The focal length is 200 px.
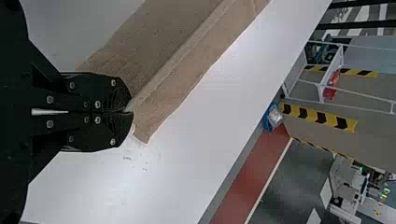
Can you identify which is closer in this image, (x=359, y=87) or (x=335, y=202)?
(x=359, y=87)

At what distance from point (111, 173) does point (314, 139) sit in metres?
2.739

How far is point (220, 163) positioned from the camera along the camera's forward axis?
0.560m

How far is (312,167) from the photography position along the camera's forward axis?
4.361 metres

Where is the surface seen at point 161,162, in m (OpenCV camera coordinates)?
(-0.082, 0.107, 0.419)

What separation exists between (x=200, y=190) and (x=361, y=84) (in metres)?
2.329

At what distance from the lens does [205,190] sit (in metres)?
0.543

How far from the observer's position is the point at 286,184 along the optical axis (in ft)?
11.413

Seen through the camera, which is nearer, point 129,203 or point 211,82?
point 129,203

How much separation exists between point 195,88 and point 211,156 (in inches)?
7.66

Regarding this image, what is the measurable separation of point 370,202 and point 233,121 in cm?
1358.1

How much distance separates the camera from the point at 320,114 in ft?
6.986

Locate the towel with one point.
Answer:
[163,88]

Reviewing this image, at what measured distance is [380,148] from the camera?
1.930m

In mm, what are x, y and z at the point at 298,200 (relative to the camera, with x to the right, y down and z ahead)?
(2087, 1931, 4311)

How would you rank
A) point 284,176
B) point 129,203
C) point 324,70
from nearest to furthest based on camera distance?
point 129,203 < point 324,70 < point 284,176

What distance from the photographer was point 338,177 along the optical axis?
5900mm

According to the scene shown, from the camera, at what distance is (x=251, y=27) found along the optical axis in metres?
0.504
